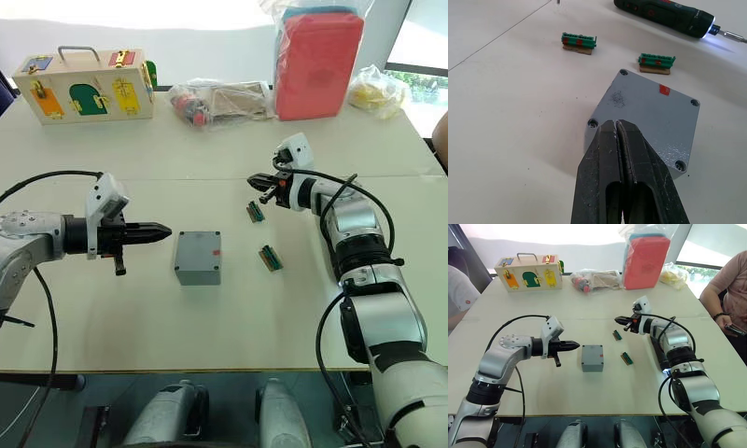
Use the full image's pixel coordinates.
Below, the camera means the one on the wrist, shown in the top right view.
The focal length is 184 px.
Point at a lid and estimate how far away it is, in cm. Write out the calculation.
Location: (647, 114)
Edges: (596, 108), (693, 137)
Size in pixels = √((693 − 596)² + (137 − 108)²) = 101 px
True size ≈ 7.5 cm
Depth = focal length × true size ÷ size in pixels = 184 × 7.5 ÷ 101 = 13.7 cm
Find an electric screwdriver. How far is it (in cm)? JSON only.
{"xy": [665, 18], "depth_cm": 29.4}
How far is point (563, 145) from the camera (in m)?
0.175
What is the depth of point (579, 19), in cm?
30.5
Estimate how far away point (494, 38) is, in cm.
25.7
